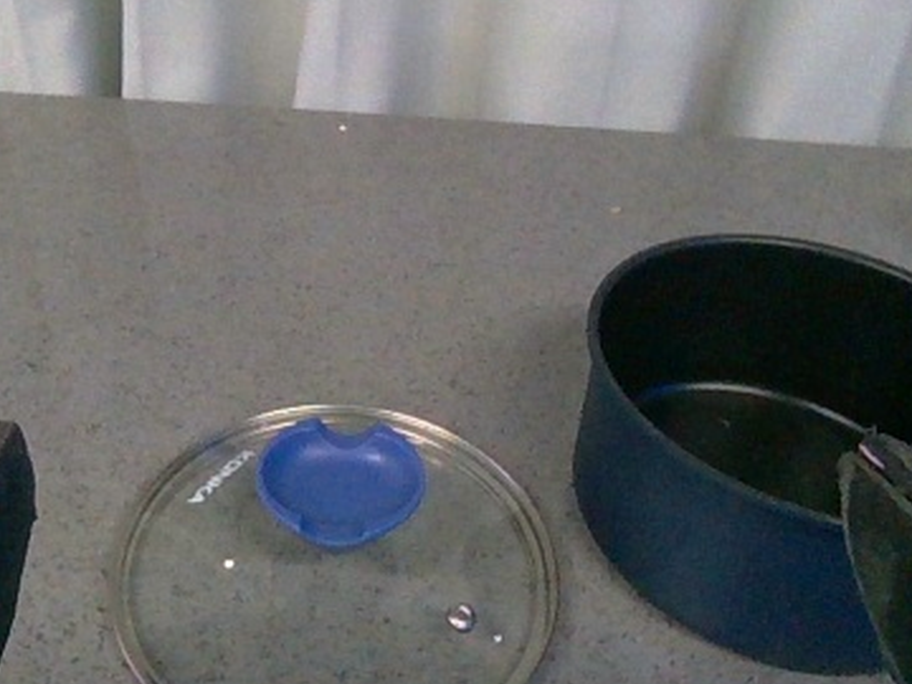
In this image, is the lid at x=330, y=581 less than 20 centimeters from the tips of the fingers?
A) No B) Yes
A)
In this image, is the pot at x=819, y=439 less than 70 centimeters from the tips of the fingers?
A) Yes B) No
A)
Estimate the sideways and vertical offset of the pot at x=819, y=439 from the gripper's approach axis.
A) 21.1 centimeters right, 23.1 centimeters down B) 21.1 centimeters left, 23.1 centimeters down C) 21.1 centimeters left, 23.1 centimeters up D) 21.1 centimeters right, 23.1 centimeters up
A)
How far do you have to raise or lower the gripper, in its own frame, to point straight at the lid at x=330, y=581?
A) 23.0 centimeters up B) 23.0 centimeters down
B)
